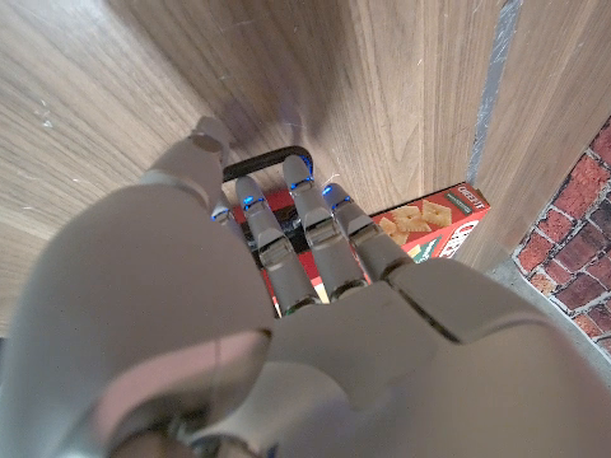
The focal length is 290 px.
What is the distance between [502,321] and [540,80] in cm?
36.5

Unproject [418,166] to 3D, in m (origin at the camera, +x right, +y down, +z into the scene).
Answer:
(0.126, -0.065, 0.320)

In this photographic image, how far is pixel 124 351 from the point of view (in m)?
0.04

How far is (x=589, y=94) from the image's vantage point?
38.4cm

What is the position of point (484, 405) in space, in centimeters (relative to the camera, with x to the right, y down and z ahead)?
(3.3, 3.0, 5.2)

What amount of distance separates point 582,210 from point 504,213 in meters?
0.20

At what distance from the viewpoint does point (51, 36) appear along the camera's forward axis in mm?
128

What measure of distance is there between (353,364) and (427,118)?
26.4 cm

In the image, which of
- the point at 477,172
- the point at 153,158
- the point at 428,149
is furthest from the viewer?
the point at 477,172

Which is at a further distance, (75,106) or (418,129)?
(418,129)

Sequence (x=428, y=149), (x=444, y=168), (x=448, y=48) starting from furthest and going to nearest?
(x=444, y=168)
(x=428, y=149)
(x=448, y=48)

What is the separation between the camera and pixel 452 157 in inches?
13.38

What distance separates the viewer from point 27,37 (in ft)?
0.41

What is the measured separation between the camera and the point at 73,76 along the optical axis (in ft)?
0.46

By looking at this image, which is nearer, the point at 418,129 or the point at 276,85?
the point at 276,85

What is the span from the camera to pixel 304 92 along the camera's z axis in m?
0.20

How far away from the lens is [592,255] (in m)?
0.66

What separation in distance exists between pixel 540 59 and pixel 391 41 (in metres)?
0.20

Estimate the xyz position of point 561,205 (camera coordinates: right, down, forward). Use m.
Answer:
(0.604, -0.050, 0.666)

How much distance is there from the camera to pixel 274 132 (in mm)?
207

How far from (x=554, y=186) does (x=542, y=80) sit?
0.42 m

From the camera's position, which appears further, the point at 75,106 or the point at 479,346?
the point at 75,106
